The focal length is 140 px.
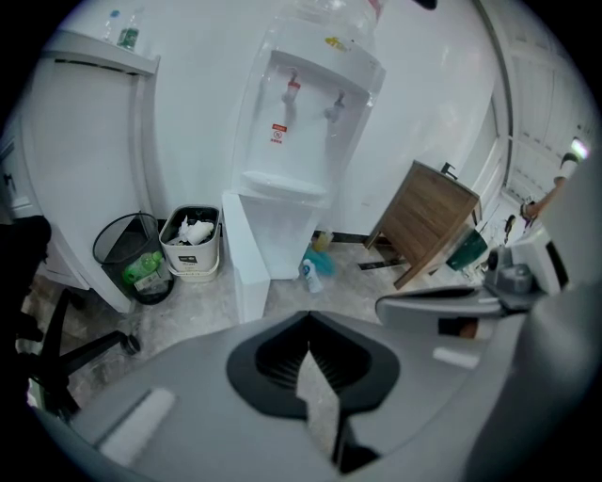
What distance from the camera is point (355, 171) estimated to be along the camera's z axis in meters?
0.673

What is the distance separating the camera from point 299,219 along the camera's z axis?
48.7 cm

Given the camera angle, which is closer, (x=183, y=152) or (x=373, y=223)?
(x=183, y=152)

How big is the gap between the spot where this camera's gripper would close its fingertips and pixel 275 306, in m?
0.496

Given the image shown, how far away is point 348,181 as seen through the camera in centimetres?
69.9

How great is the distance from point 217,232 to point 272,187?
302mm

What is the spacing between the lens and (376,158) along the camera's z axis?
648mm

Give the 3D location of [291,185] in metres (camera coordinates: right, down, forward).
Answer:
(-0.028, -0.141, 0.349)

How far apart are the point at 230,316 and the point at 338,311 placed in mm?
456

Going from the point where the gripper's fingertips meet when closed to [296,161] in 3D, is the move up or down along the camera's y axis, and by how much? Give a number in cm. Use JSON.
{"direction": "up", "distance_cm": 26.1}

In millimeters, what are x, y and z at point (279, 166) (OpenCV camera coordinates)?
(-57, -193, 339)

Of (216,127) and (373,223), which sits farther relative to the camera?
(373,223)

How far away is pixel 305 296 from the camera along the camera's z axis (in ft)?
2.020

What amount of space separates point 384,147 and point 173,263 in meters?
1.079

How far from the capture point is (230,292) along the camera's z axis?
1.712 ft

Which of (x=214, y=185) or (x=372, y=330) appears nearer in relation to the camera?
(x=372, y=330)

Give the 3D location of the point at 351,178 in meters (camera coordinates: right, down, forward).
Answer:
(0.260, -0.331, 0.692)

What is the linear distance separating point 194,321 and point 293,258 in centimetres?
45.7

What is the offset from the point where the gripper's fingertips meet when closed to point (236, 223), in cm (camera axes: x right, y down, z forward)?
(-13.1, -8.6, 14.3)

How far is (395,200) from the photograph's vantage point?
849mm

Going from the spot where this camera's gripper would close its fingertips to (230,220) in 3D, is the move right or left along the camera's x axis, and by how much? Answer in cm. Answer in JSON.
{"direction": "left", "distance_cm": 14.4}

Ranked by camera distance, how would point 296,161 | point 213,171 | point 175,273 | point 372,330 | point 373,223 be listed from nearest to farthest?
point 372,330 < point 296,161 < point 175,273 < point 213,171 < point 373,223

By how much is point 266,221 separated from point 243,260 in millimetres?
273

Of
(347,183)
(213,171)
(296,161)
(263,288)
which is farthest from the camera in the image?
(347,183)

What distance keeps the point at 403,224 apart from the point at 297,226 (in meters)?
0.730

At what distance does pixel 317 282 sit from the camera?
0.624 m

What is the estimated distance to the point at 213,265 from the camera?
0.475m
